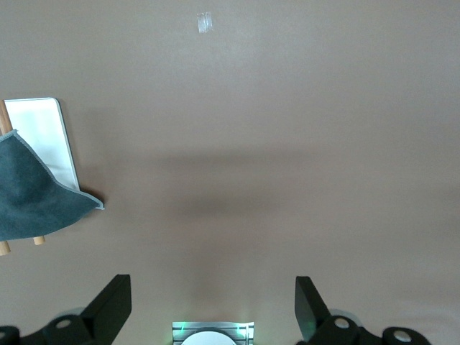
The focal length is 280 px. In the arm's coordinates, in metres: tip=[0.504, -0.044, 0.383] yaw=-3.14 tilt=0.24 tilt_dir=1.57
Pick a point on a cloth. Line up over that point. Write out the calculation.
Cloth: pixel (39, 206)
Spot straight below the gripper: (226, 143)
Offset right in the image ≈ -0.308 m
Offset up in the image ≈ -0.078 m
Image right, in the arm's axes = (cos(yaw), sin(yaw)) = (cos(-3.14), sin(-3.14)) = (-1.000, -0.002)
Image up, in the arm's axes = (-sin(yaw), cos(yaw)) = (0.002, -1.000)
Move = offset right × image right + offset up × image up = -0.308 × (-1.000, -0.002) + (-0.078) × (0.002, -1.000) = (0.308, 0.079) m
Target = tip + move = (0.504, -0.044) + (0.308, 0.079) = (0.812, 0.035) m
Distance to move = √(0.308² + 0.079²) = 0.318 m
Lined up before moving (within 0.02 m)? 0.318 ≥ 0.02, so no
